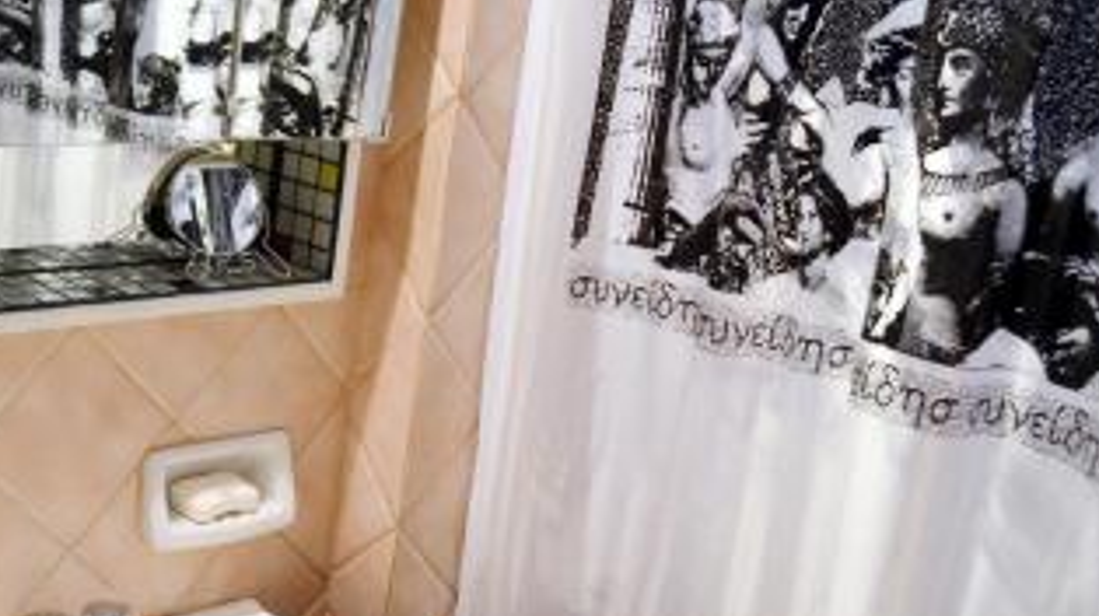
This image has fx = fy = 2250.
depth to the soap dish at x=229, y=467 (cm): 203.9
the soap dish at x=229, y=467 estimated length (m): 0.139
